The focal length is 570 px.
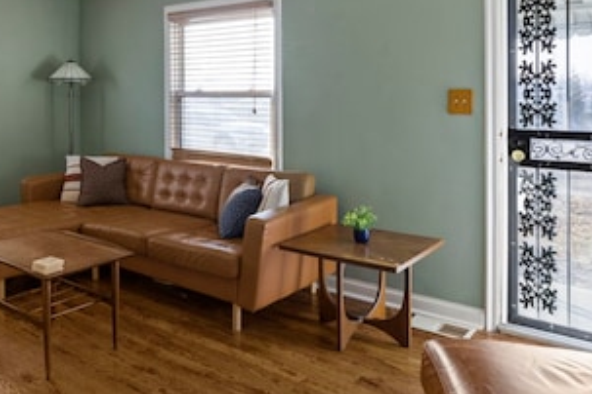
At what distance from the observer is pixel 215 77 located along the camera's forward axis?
459 cm

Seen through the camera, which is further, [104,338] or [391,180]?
[391,180]

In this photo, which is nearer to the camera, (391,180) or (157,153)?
(391,180)

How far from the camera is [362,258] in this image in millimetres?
3107

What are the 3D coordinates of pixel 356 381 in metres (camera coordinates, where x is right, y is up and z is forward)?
(0.27, -0.87, 3.01)

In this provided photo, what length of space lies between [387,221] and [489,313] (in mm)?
774

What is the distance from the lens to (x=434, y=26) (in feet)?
11.6

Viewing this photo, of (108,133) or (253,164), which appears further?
(108,133)

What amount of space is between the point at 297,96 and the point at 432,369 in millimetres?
2510

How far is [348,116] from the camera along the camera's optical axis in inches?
156

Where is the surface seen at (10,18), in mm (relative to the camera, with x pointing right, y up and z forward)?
(-2641, 1643, 4814)

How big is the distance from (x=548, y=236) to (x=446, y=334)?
806 mm

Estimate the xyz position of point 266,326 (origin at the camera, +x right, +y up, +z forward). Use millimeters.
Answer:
(-200, -758, 3593)

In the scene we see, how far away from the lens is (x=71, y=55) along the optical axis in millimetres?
5432

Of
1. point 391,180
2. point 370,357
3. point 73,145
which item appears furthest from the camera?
point 73,145

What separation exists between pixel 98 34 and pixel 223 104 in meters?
1.74

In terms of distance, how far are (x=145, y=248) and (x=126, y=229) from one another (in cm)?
25

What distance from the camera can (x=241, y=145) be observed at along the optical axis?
4.59m

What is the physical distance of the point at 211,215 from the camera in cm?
426

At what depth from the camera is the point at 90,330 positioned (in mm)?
3366

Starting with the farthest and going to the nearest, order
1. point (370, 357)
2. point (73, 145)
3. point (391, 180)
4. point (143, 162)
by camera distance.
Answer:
1. point (73, 145)
2. point (143, 162)
3. point (391, 180)
4. point (370, 357)

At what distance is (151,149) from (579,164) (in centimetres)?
334

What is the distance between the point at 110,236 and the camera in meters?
3.91
